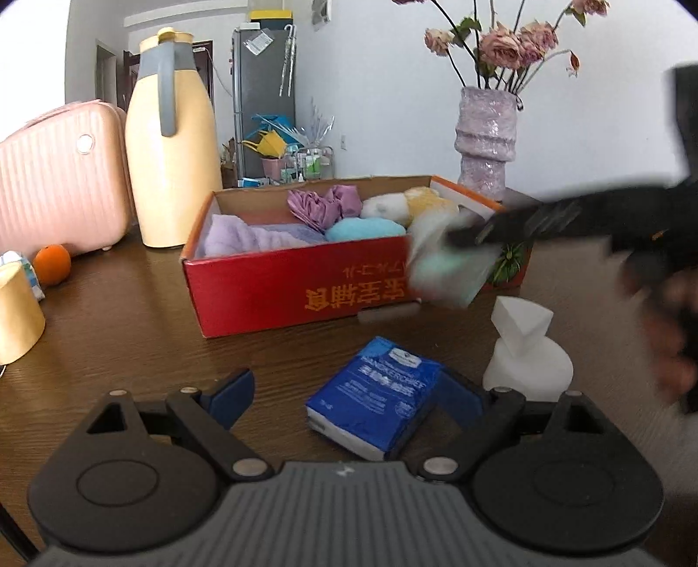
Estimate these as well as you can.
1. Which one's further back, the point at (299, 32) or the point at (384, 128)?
The point at (299, 32)
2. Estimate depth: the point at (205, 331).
Approx. 23.9 cm
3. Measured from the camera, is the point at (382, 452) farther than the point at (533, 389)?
Nope
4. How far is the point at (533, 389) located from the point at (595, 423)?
Approx. 10.8 cm
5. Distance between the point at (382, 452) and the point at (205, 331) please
Approx. 16.7 cm
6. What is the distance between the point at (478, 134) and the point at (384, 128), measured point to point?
Approx. 92.9 cm
